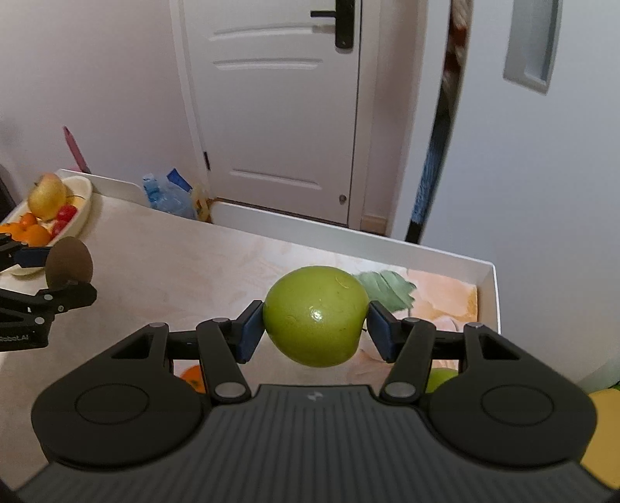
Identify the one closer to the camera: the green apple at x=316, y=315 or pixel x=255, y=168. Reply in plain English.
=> The green apple at x=316, y=315 is the nearer one.
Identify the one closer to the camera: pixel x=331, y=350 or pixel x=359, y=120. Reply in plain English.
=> Pixel x=331, y=350 is the nearer one.
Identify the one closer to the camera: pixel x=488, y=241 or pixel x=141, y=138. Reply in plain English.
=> Pixel x=488, y=241 is the nearer one.
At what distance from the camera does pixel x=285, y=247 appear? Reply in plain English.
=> Around 27.2 centimetres.
